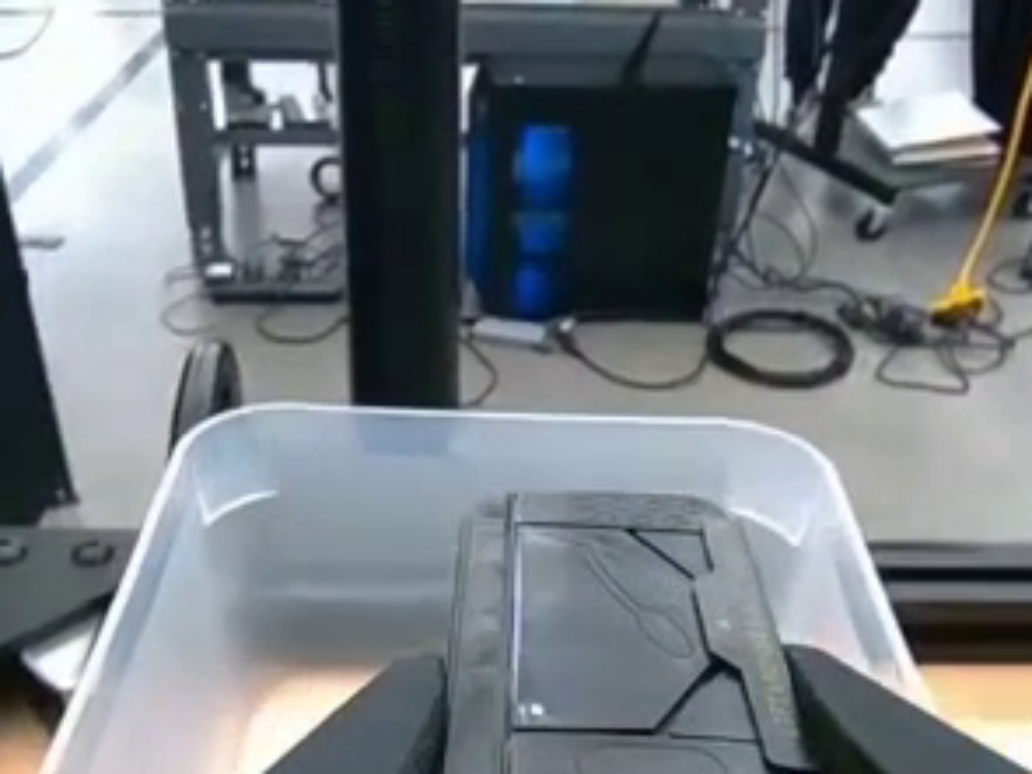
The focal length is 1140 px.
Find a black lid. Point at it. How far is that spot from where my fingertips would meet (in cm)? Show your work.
Where the fingertips would meet: at (590, 714), depth ≈ 11.0 cm
Black lid: at (620, 744), depth ≈ 9.2 cm
Forward = object depth − fingertip depth = 9.2 − 11.0 = -1.8 cm
Right of the fingertips ≈ 0.1 cm
Down from the fingertips ≈ -0.1 cm
Total distance = √(forward² + right² + down²) = √((-1.8)² + 0.1² + (-0.1)²) = 1.8 cm
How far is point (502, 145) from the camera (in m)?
2.162
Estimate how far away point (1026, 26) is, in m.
2.708
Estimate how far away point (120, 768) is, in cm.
17.8
